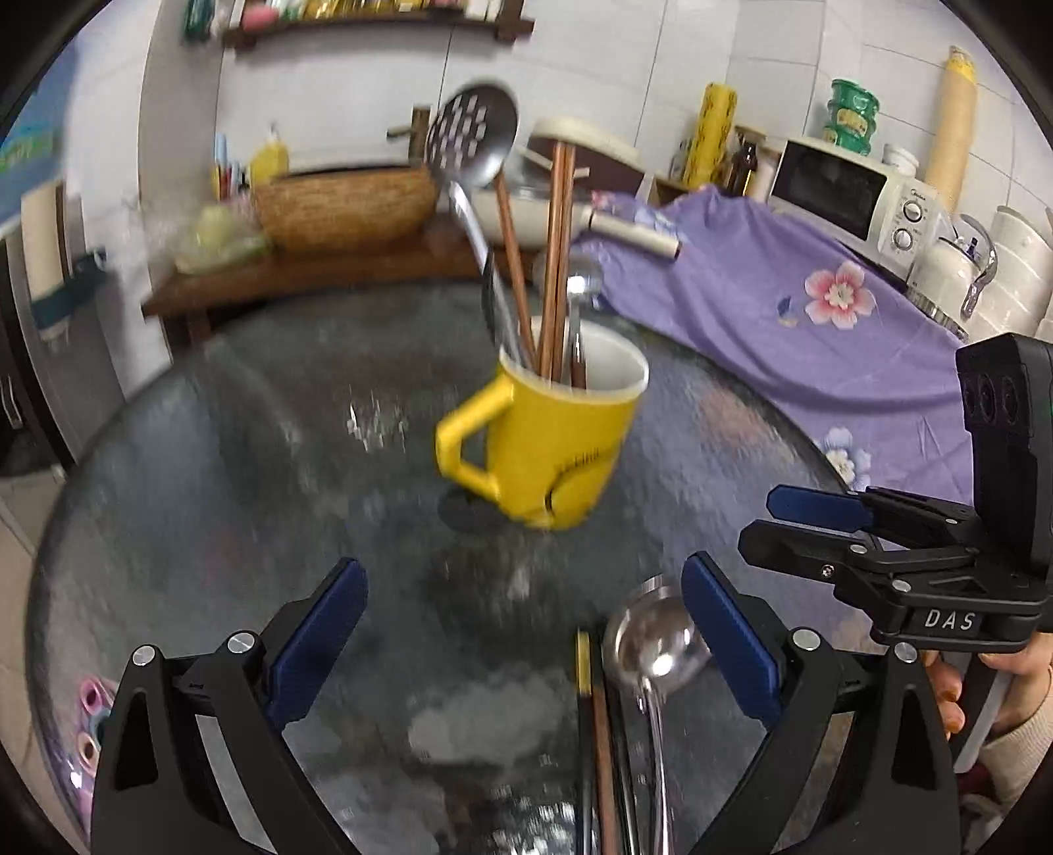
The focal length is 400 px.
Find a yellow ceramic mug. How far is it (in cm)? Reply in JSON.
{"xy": [553, 440], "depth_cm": 20.3}
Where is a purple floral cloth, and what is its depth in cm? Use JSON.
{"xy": [758, 292], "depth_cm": 70.6}
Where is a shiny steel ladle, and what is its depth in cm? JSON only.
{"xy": [656, 648], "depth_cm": 16.9}
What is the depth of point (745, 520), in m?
0.284
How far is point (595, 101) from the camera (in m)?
0.825
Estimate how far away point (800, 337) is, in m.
0.621
